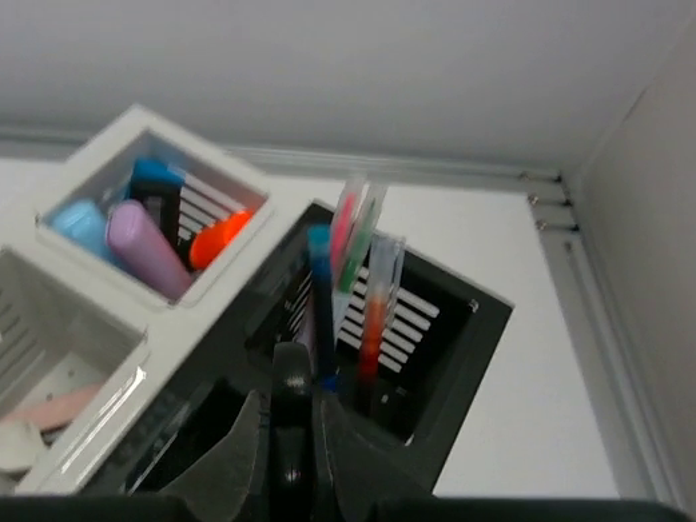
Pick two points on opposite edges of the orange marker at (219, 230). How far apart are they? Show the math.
True size ~ 3.6 cm
Opposite edges: (191, 262), (237, 212)
Apparent size = sqrt((237 - 191)**2 + (262 - 212)**2) = 68 px
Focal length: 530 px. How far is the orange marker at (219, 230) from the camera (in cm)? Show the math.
Distance from the camera = focal length * true size / apparent size = 530 * 3.6 / 68 = 28.1 cm
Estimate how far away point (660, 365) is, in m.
0.418
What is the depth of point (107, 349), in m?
0.255
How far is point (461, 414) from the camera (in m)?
0.209
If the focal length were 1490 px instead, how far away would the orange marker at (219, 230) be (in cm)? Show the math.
Distance from the camera = focal length * true size / apparent size = 1490 * 3.6 / 68 = 78.9 cm
